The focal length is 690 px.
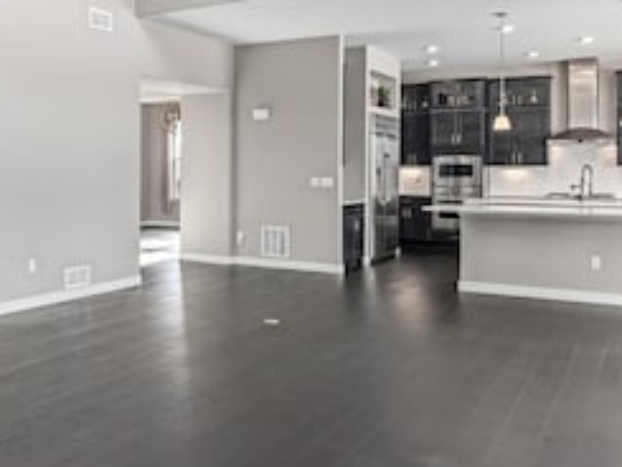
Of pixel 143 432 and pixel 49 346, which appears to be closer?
pixel 143 432

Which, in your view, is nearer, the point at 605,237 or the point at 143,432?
the point at 143,432

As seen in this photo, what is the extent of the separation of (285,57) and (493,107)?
4527mm

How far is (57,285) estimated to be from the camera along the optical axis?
21.2 ft

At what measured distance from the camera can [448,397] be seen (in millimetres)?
4099

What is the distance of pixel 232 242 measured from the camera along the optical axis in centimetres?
924

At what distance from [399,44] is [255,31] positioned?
86.8 inches

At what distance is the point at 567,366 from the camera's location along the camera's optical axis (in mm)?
4847

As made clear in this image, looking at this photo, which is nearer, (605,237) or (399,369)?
(399,369)

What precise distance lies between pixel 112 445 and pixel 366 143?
264 inches

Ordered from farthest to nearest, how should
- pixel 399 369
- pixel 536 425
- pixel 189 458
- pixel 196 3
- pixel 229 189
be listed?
1. pixel 229 189
2. pixel 196 3
3. pixel 399 369
4. pixel 536 425
5. pixel 189 458

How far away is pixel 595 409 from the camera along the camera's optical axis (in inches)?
158

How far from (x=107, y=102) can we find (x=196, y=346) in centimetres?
315

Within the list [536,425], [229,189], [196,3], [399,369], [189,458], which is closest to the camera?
[189,458]

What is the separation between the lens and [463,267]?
25.8 feet

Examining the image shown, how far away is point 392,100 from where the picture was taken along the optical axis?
407 inches

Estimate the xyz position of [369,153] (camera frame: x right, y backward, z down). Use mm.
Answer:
(712, -9389, -1089)

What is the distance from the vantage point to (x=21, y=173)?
595cm

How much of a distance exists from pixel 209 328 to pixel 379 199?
4.80 metres

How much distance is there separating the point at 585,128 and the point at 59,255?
7556mm

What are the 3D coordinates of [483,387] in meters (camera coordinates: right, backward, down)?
(0.97, -4.32, 0.89)

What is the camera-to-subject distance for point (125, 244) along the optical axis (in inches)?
288

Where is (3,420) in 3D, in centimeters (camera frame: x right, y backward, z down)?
(-159, -343, 96)
